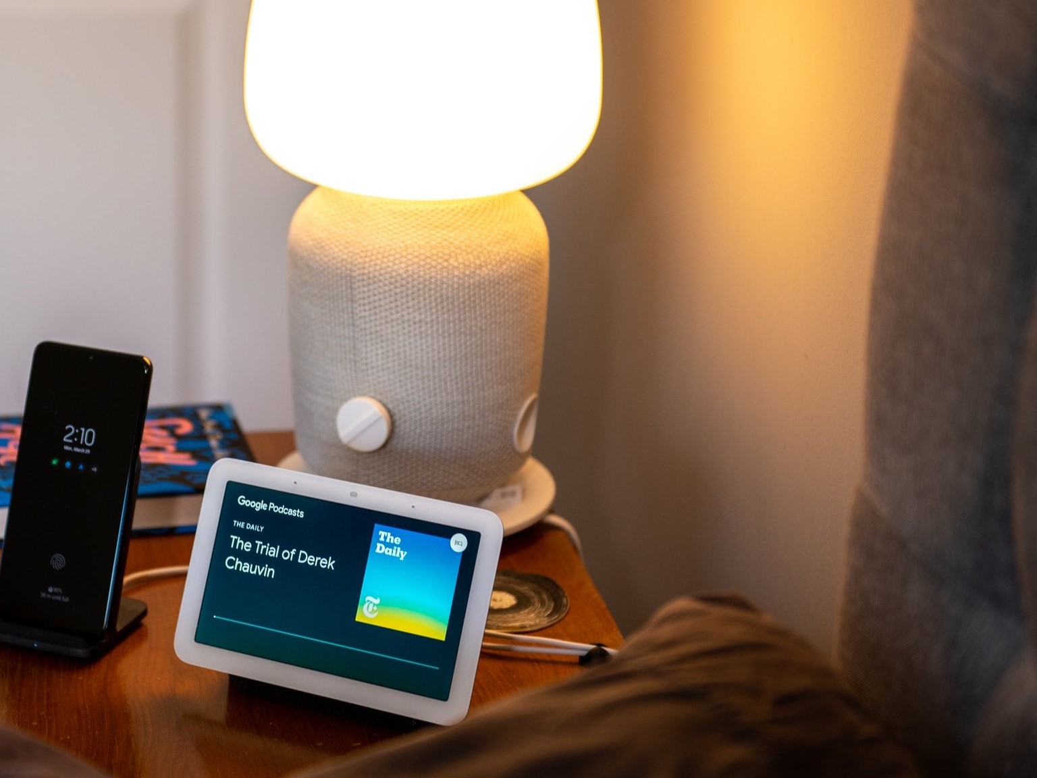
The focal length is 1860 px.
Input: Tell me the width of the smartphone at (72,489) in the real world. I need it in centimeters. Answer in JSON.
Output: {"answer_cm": 7.0}
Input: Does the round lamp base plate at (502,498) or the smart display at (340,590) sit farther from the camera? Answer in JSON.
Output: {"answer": "round lamp base plate"}
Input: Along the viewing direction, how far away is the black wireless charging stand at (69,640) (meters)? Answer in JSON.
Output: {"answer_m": 1.063}
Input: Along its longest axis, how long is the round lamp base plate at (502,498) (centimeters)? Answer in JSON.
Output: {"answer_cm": 18.6}
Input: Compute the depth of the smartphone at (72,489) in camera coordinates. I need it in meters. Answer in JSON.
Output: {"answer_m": 1.077}
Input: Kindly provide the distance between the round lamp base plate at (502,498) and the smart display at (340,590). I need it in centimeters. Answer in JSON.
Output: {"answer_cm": 25.1}
